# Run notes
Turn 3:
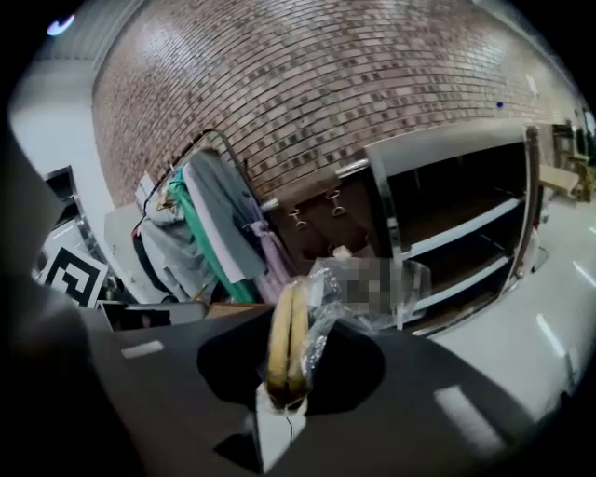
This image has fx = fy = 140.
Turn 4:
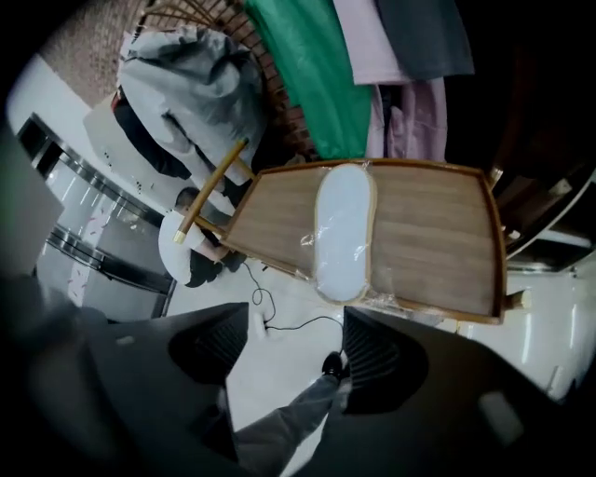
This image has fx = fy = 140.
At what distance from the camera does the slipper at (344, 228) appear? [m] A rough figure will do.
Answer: 0.26 metres
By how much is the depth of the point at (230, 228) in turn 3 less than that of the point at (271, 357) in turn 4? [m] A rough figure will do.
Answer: 0.34 metres
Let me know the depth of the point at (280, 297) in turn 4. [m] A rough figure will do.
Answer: 0.98 metres
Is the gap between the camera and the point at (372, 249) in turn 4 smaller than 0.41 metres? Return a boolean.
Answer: true
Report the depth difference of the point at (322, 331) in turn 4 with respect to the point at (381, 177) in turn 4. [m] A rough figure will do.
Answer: 0.49 metres
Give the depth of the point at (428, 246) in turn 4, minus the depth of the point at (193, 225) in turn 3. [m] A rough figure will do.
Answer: -0.34 metres
